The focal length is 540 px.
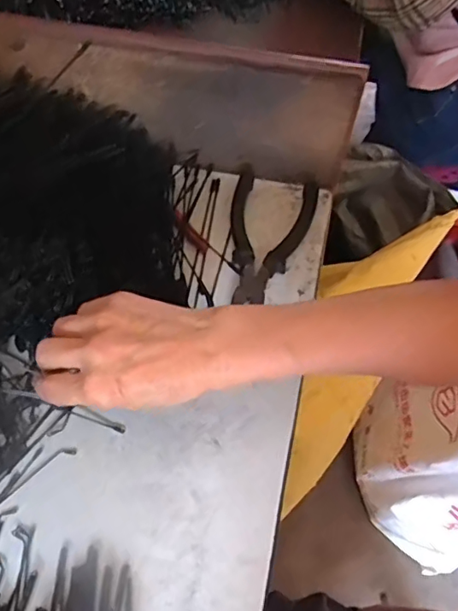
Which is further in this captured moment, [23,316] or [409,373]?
[23,316]

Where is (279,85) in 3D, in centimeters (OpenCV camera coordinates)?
(4.1, -17.5, 44.0)

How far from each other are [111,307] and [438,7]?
1.820 ft

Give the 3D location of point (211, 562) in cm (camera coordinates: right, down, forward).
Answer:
(-1.1, 16.2, 33.1)

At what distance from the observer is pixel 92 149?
0.459 metres

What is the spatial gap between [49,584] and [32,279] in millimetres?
196

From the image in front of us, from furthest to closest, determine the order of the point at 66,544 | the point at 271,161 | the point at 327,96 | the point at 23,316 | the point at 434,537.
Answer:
the point at 434,537 → the point at 271,161 → the point at 327,96 → the point at 23,316 → the point at 66,544

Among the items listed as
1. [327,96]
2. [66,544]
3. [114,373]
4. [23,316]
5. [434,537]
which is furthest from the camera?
[434,537]

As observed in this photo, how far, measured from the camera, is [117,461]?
14.25 inches

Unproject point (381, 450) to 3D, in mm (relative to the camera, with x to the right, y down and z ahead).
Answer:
(275, 262, 963)

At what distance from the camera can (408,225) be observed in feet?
2.421

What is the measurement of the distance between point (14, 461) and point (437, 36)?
2.573 feet

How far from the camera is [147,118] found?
0.504 m

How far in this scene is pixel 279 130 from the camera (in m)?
0.475

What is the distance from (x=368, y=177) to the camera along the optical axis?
75.0cm

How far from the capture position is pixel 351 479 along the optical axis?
1056 mm

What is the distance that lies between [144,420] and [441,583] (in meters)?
0.885

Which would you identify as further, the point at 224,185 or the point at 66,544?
the point at 224,185

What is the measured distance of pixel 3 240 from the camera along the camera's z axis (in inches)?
14.24

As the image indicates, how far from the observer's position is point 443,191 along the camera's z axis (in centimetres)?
69.1

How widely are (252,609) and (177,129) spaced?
0.399m

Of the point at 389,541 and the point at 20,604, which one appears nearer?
the point at 20,604

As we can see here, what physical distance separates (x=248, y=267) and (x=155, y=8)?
39.7cm
